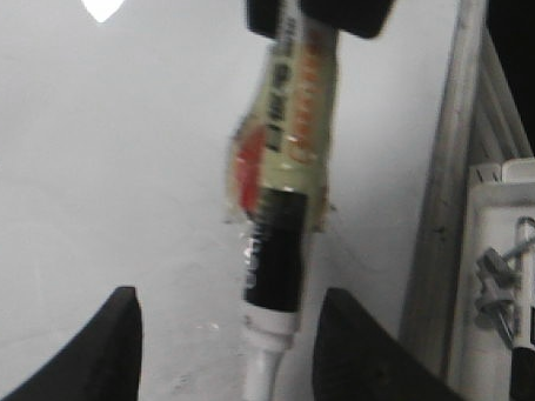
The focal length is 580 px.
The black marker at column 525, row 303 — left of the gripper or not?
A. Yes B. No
B
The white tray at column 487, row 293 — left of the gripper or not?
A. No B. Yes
A
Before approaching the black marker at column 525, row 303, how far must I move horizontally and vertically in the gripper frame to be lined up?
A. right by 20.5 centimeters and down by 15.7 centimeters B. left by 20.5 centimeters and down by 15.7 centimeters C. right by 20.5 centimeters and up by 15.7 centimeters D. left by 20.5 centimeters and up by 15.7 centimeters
A
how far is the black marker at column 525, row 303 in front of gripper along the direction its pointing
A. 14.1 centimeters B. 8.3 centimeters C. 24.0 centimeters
C
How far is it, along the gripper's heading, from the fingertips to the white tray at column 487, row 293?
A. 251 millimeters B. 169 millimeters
A
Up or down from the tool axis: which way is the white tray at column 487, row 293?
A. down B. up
A
